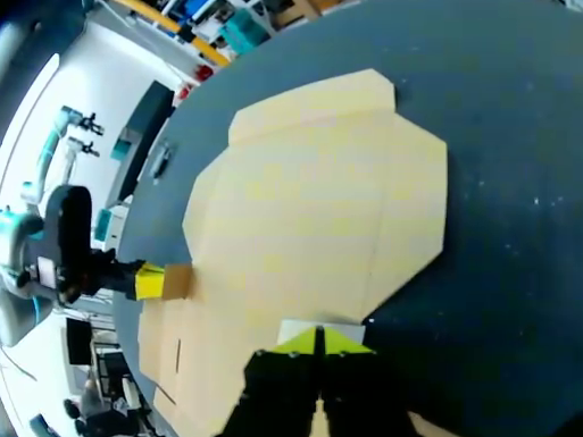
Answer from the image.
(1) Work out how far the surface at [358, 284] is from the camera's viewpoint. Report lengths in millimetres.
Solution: 120 millimeters
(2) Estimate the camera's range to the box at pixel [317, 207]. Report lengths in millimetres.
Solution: 156 millimeters
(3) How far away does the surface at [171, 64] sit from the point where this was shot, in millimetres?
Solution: 2521 millimeters
